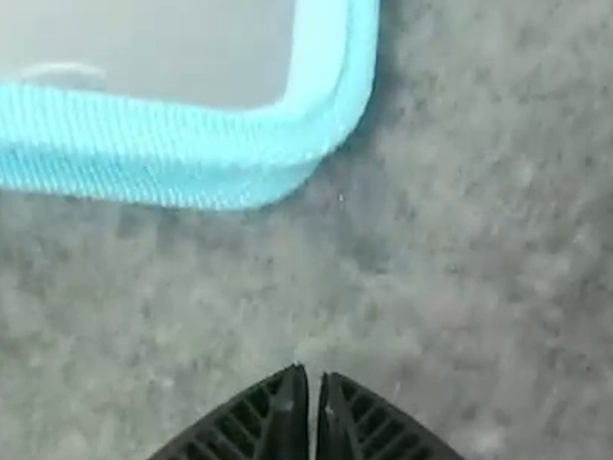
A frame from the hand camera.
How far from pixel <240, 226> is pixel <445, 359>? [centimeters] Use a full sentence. The distance from pixel <445, 359> to pixel <240, 226> is 4.9 centimeters.
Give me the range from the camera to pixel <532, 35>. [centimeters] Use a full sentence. The distance between the lens and pixel <532, 35> is 14.9 centimeters.
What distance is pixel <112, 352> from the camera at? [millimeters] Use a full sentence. The estimated depth of pixel <112, 352> from the camera is 134 millimeters.
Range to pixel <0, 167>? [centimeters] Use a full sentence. The range from the camera to pixel <0, 167> is 13.0 centimeters.
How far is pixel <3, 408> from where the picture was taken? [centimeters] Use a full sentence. Pixel <3, 408> sits 13.2 centimeters from the camera.
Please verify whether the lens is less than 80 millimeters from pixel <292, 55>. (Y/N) N
